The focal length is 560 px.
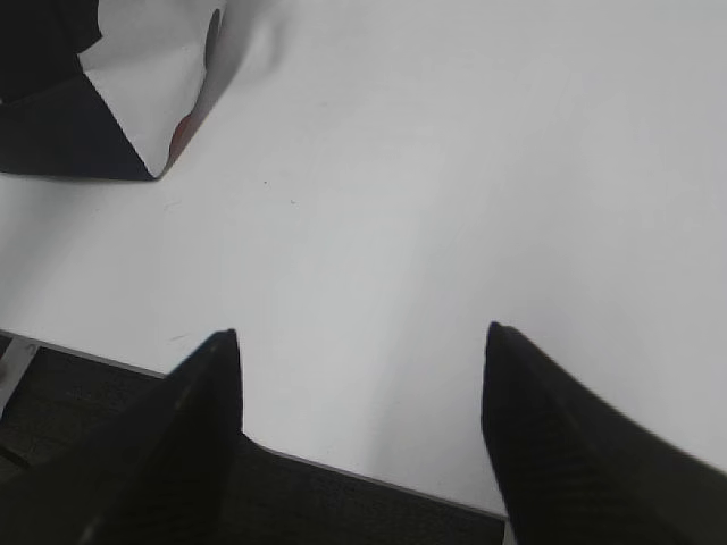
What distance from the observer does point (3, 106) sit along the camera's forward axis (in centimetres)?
36.4

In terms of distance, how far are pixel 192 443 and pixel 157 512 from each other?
0.60 inches

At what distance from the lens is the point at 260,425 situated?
32.8 cm

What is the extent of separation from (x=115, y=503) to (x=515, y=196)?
0.370m

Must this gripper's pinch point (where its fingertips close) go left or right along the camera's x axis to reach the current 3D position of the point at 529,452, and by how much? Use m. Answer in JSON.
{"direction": "right", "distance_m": 0.029}

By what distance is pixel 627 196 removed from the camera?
1.299 ft

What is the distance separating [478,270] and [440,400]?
0.092 meters

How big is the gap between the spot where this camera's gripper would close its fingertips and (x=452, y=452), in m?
0.219

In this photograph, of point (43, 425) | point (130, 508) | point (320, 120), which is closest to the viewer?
point (130, 508)

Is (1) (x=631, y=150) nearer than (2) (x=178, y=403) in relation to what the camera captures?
No

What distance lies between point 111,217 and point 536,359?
0.378 m

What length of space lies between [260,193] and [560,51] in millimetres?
279

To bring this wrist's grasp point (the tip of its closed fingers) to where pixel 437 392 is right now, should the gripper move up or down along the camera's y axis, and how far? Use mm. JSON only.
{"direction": "down", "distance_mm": 58}

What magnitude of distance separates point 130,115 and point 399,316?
226 millimetres

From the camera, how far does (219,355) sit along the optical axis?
0.340 feet

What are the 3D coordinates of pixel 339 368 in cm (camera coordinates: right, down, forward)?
(-1.7, 7.2, 34.3)

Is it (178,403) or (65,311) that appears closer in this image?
(178,403)

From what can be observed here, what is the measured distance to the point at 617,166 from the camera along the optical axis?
1.344ft

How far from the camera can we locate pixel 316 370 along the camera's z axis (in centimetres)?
34.3

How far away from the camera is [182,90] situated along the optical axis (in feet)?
1.410

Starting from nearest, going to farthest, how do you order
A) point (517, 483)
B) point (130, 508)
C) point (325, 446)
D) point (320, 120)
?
point (130, 508)
point (517, 483)
point (325, 446)
point (320, 120)

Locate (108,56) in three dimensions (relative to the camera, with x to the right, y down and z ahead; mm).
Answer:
(-162, -123, 352)

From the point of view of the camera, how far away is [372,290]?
0.369 meters

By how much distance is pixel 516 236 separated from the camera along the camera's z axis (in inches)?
15.11

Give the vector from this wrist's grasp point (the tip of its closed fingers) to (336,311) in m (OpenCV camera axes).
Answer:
(-0.018, 0.013, 0.241)

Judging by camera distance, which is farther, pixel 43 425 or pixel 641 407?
pixel 43 425

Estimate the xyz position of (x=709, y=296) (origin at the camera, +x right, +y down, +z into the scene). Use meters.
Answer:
(0.216, 0.028, 0.354)
